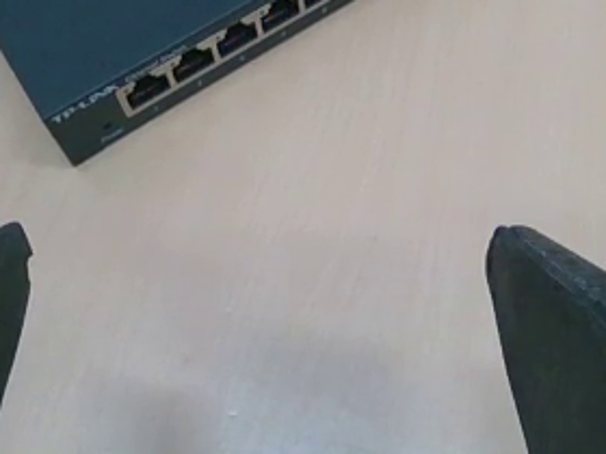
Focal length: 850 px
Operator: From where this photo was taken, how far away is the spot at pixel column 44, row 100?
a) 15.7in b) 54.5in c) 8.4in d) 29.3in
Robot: c
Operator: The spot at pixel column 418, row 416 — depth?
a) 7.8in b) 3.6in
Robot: a
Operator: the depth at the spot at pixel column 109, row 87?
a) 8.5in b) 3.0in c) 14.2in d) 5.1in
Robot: a
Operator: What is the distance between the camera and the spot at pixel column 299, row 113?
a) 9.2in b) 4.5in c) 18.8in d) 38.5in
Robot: a
